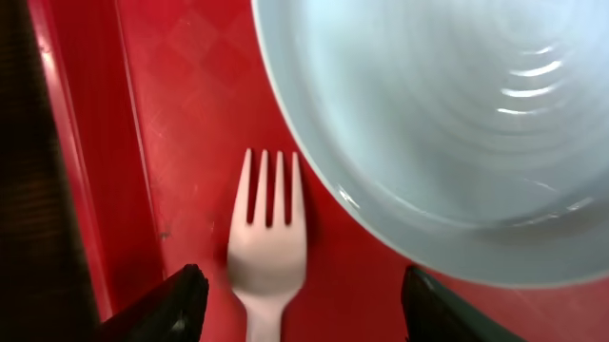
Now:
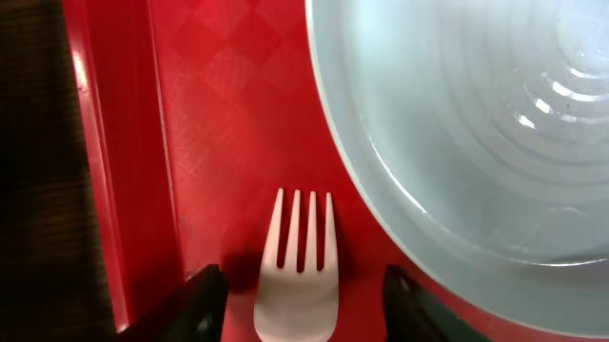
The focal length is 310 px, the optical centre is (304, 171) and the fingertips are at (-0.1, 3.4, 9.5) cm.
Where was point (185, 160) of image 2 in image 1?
[154, 122]
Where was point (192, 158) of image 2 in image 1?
[161, 120]
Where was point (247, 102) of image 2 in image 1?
[212, 67]
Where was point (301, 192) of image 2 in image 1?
[268, 152]
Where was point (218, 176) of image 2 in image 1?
[187, 138]
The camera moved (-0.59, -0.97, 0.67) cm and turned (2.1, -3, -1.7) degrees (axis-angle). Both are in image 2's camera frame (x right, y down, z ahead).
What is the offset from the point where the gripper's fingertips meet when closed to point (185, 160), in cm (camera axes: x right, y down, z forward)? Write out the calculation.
Match in image 1: (154, 122)
Lens distortion: small
With the camera's turn undone = (154, 122) rotated by (-2.1, 3, 1.7) degrees = (176, 131)
Parallax in y = 131 - 160 = -29 px
Pixels from centre = 131 - 171 = -40 px
Depth = (focal length * move down - pixels from centre * move ahead) / parallax = (310 * (-0.97) - (-40) * 0.67) / (-29) = (-300.7 - (-26.8)) / (-29) = -273.9 / (-29) = 9.4 cm
Right of the camera = (x - centre x) * depth / focal length = (185 - 304) * 9.4 / 310 = -3.6 cm
Down from the camera = (y - centre y) * depth / focal length = (160 - 171) * 9.4 / 310 = -0.3 cm
Offset = (right, down, depth) - fingertips = (-3.6, -0.3, 9.4) - (-0.1, 3.4, 9.5) = (-3.5, -3.7, -0.1) cm
Between the fingers? no
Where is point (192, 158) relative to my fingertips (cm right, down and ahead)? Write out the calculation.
Match in image 1: (161, 120)
Lens distortion: small
With the camera's turn undone = (161, 120) rotated by (-2.1, 3, 1.7) degrees = (182, 129)
Parallax in y = 129 - 158 = -29 px
Pixels from centre = 129 - 171 = -42 px
Depth = (focal length * move down - pixels from centre * move ahead) / parallax = (310 * (-0.97) - (-42) * 0.67) / (-29) = (-300.7 - (-28.14)) / (-29) = -272.56 / (-29) = 9.4 cm
Right of the camera = (x - centre x) * depth / focal length = (192 - 304) * 9.4 / 310 = -3.4 cm
Down from the camera = (y - centre y) * depth / focal length = (158 - 171) * 9.4 / 310 = -0.4 cm
Offset = (right, down, depth) - fingertips = (-3.4, -0.4, 9.4) - (-0.1, 3.4, 9.5) = (-3.3, -3.8, -0.1) cm
Between the fingers? no
